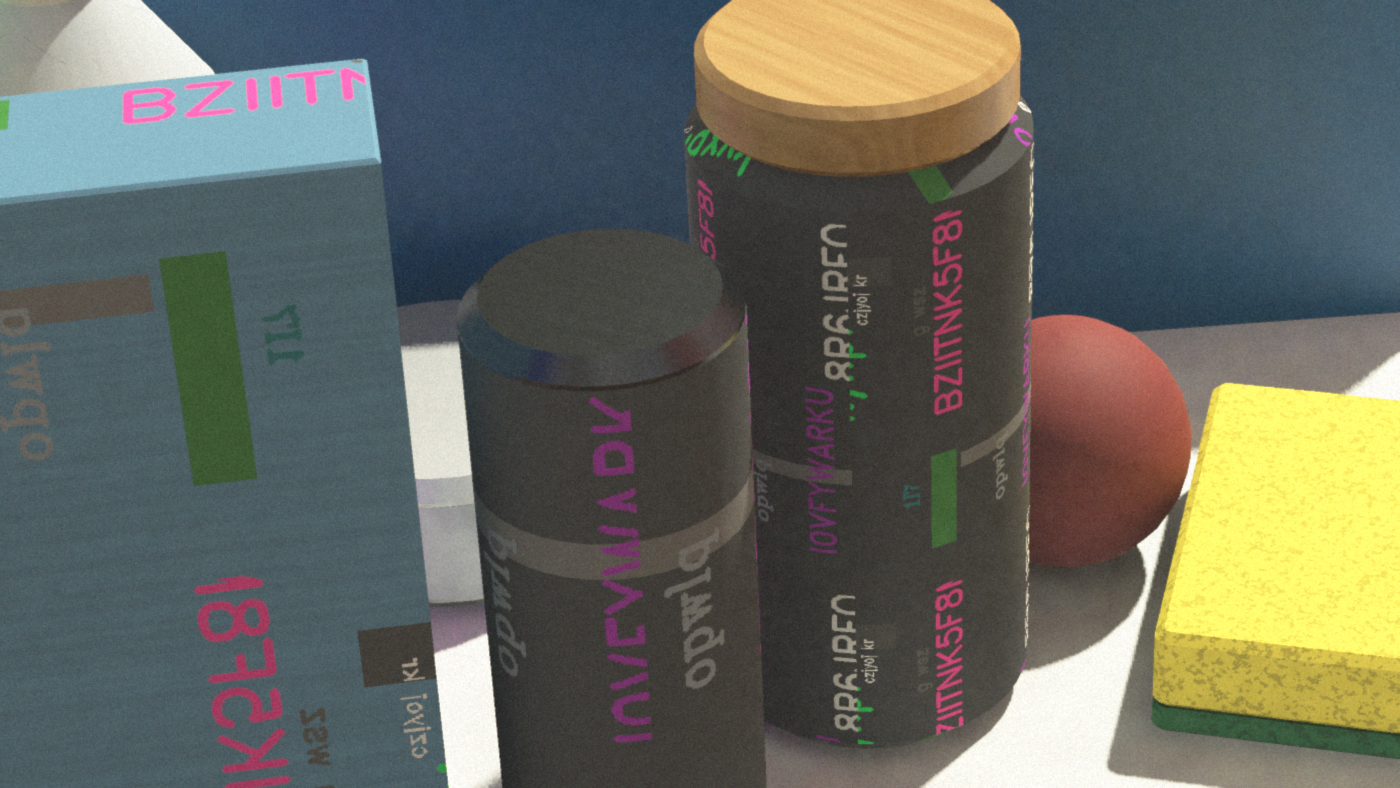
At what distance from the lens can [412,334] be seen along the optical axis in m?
0.79

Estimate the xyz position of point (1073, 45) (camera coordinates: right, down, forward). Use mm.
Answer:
(89, -83, 795)

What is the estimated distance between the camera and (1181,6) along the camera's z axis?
0.79 m

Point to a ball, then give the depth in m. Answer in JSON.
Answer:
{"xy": [1100, 441], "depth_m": 0.719}

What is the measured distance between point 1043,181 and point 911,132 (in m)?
0.20

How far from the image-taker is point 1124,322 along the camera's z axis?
83.8cm

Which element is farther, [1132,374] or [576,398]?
[1132,374]

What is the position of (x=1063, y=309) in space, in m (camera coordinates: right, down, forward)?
(0.091, -0.021, 0.834)

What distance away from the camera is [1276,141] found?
0.81m

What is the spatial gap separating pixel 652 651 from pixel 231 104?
0.13 meters

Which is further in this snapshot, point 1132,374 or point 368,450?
point 1132,374

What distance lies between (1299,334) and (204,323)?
0.35 m

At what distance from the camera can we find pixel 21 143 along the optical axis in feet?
1.87

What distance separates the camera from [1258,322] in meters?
0.84

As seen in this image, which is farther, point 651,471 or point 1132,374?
point 1132,374

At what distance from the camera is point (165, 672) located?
60.9 centimetres

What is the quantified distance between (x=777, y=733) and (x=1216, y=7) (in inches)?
8.39

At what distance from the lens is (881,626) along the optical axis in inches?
26.71
